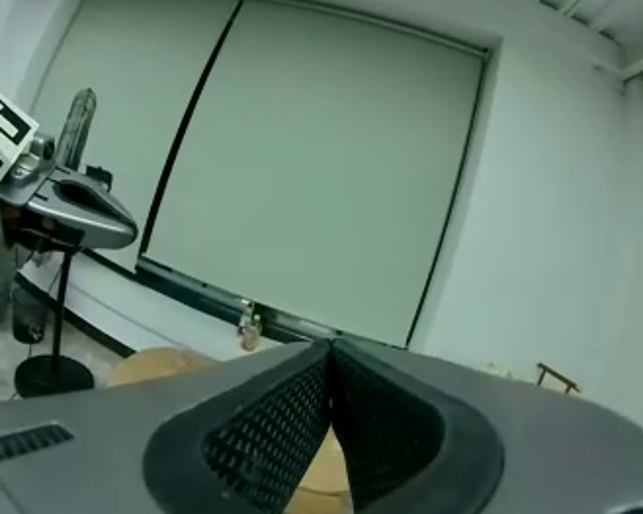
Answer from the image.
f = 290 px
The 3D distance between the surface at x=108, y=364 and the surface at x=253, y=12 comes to 8 ft.
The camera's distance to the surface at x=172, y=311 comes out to 6 ft.
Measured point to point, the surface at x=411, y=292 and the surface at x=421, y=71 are 5 ft apart.
